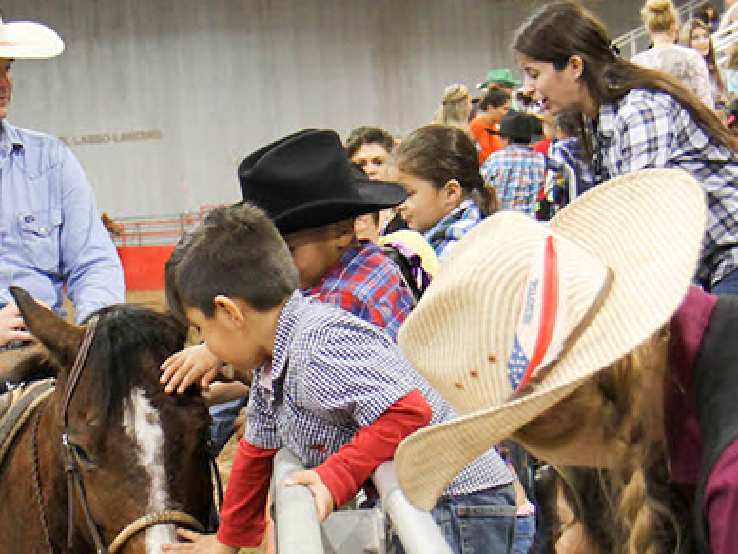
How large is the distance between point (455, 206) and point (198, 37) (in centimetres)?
2501

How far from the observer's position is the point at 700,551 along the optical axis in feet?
4.16

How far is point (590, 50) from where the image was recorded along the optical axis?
395 centimetres

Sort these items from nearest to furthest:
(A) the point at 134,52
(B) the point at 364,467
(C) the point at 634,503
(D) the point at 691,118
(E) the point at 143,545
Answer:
1. (C) the point at 634,503
2. (B) the point at 364,467
3. (E) the point at 143,545
4. (D) the point at 691,118
5. (A) the point at 134,52

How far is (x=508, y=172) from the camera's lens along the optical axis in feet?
21.3

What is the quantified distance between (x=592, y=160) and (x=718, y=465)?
314 cm

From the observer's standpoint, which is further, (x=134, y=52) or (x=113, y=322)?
(x=134, y=52)

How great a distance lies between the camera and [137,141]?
1142 inches

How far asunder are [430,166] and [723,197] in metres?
1.46

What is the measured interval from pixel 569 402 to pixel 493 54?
94.3 feet

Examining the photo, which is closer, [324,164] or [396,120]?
[324,164]

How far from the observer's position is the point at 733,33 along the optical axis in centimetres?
1436

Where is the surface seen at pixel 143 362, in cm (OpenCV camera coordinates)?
(-59, 22, 300)

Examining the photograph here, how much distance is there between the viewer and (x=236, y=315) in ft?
8.58

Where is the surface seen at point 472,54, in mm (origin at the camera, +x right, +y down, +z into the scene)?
(2713, -5812, 29273)

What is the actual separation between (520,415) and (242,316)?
1.48m

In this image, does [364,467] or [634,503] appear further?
[364,467]

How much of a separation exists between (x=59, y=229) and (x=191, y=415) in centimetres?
149

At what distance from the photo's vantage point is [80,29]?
28.7 metres

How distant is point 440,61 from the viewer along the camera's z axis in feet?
96.0

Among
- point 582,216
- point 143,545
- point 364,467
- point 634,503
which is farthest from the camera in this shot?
point 143,545

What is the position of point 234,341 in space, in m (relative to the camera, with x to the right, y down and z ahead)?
(-0.31, 0.15, 2.63)

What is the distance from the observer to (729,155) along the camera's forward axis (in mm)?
3816
